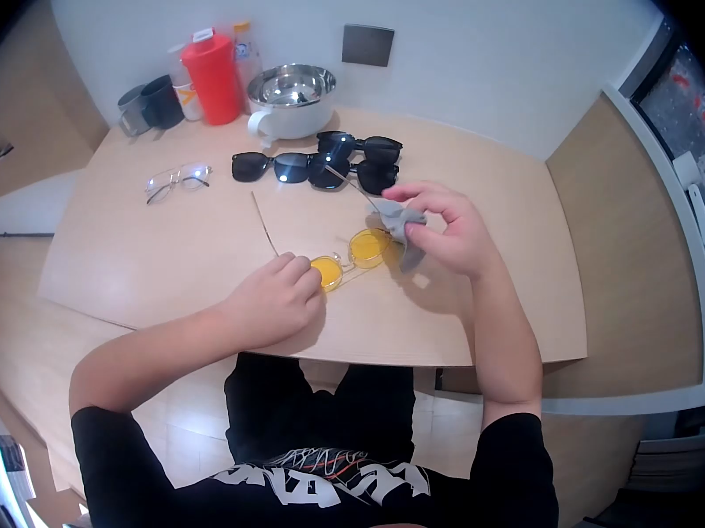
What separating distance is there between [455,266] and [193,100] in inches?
21.53

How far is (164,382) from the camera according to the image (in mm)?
226

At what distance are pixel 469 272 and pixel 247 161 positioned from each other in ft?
1.250

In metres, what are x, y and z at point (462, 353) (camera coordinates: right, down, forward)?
(0.158, 0.126, 0.351)

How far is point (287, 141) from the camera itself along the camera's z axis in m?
0.452

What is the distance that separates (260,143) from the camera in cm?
42.6

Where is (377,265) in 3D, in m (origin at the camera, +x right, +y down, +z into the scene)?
(0.036, 0.001, 0.391)

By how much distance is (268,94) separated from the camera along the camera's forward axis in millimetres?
409

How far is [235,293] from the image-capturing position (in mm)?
265

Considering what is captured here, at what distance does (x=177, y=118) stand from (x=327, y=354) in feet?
1.906

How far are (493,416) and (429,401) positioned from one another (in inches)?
34.52

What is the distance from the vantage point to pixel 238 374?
0.553 metres

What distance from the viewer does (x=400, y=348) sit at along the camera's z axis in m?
0.354

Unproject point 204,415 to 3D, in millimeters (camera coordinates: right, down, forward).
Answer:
(-668, 678, 949)

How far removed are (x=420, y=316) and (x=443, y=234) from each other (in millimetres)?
150

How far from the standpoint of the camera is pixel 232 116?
454 millimetres

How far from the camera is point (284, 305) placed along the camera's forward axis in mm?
262
